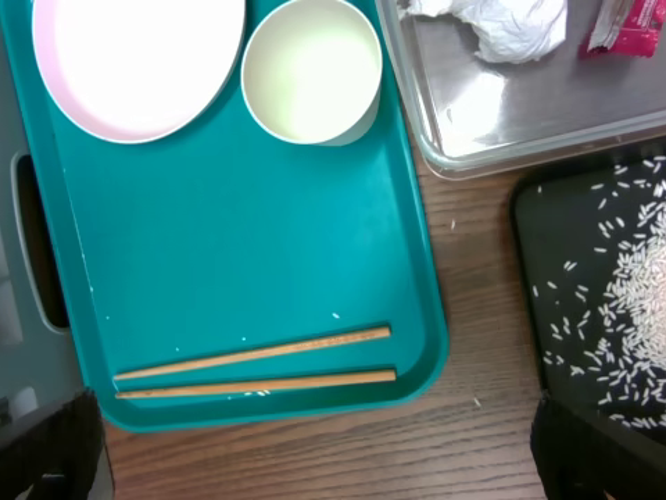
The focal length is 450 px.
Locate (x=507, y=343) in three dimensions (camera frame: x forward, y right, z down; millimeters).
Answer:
(310, 118, 64)

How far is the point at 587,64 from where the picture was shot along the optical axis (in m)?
0.280

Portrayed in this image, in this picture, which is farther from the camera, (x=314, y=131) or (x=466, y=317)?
(x=466, y=317)

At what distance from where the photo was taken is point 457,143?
30.3 cm

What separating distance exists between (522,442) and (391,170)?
208 millimetres

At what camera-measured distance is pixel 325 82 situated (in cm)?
24.1

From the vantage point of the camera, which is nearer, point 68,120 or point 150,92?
point 150,92

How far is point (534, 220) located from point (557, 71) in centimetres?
9.3

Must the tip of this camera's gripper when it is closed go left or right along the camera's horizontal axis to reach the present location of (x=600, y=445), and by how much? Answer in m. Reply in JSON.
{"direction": "right", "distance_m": 0.048}

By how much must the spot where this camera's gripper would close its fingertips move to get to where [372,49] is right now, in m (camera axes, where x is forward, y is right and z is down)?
(0.137, 0.024, -0.138)

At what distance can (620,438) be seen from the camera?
7.2cm

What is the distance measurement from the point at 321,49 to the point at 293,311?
7.32 inches

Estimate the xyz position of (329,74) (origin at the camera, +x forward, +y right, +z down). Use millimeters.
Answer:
(240, -2, -94)

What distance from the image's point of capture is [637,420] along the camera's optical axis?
293 mm

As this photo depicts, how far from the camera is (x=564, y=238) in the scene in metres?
0.292

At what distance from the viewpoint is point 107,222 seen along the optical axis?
372mm

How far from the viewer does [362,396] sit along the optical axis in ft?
1.058

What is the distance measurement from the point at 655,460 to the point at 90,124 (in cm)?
39.3

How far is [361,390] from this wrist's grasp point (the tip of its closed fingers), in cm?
24.2

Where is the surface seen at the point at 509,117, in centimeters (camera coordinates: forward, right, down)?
(29.3, 11.3, -8.5)

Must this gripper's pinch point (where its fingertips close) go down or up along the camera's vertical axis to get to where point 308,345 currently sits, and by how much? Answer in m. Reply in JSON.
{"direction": "down", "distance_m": 0.037}

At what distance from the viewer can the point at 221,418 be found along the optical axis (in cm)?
34.8

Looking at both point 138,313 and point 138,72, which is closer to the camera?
point 138,72

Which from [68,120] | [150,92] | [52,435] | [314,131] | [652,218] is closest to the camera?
[52,435]

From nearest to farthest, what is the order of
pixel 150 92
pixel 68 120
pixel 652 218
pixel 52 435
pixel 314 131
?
1. pixel 52 435
2. pixel 314 131
3. pixel 652 218
4. pixel 150 92
5. pixel 68 120

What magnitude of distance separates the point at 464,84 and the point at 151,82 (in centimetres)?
23.5

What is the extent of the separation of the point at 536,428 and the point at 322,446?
0.283 m
